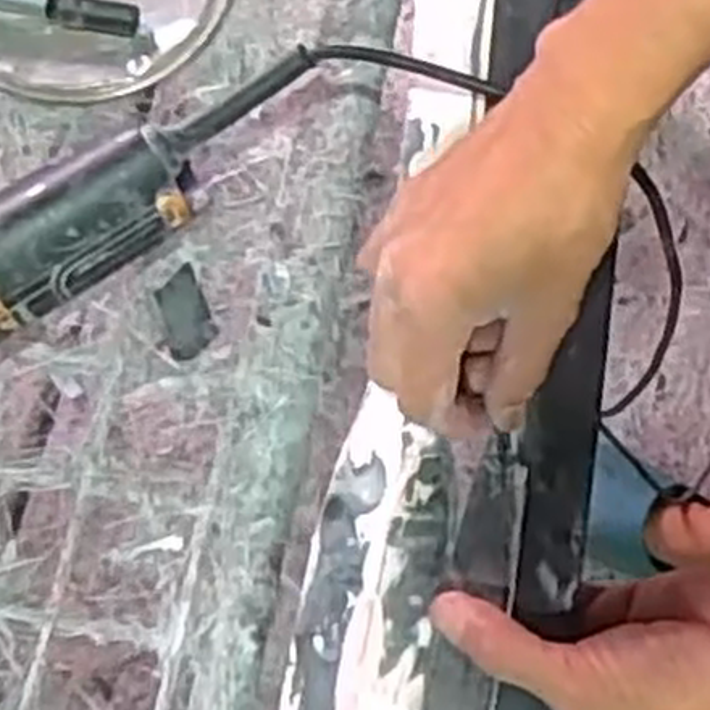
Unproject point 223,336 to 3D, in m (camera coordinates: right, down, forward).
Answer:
(-0.059, -0.009, 0.549)

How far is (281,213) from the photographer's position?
0.56m

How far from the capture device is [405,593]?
18.73 inches

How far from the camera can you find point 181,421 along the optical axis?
552 mm

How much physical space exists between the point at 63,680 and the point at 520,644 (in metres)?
0.20

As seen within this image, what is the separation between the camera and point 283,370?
54.1 cm

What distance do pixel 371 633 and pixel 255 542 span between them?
74 millimetres

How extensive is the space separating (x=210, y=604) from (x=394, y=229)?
184 mm

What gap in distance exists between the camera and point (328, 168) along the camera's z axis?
22.20 inches

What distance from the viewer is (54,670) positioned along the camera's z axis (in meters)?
0.53

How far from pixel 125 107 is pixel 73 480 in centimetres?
17.8

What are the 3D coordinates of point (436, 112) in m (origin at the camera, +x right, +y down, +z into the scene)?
(0.036, -0.107, 0.523)

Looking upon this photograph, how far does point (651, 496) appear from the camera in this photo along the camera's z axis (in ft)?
3.89

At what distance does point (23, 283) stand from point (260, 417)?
4.55 inches

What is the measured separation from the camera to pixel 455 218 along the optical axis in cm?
40.7

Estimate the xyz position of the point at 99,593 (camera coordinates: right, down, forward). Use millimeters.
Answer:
(-107, 99, 532)

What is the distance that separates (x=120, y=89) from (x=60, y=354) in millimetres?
130

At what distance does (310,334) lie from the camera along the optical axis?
544 millimetres
